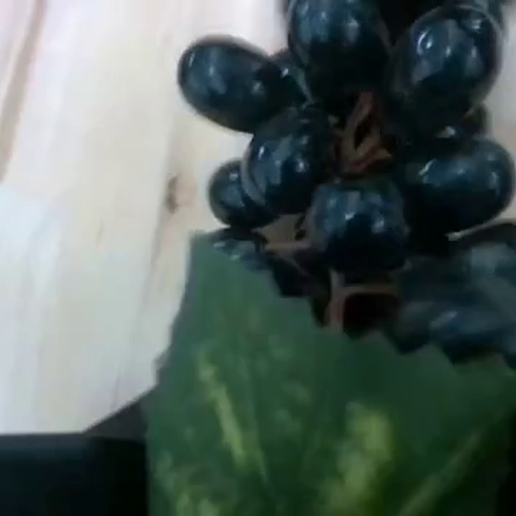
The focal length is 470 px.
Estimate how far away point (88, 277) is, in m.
0.126
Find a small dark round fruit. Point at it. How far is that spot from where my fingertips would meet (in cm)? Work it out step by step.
Where the fingertips would meet: pixel (335, 343), depth: about 11.0 cm
Small dark round fruit: pixel (235, 88), depth: about 9.8 cm
Ahead = object depth - fingertip depth = 9.8 - 11.0 = -1.2 cm
Right of the fingertips: about -2.2 cm
Down from the fingertips: about -5.6 cm
Distance = sqrt(ahead^2 + right^2 + down^2) = sqrt((-1.2)^2 + (-2.2)^2 + (-5.6)^2) = 6.1 cm
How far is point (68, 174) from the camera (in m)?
0.134
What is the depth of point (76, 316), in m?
0.123
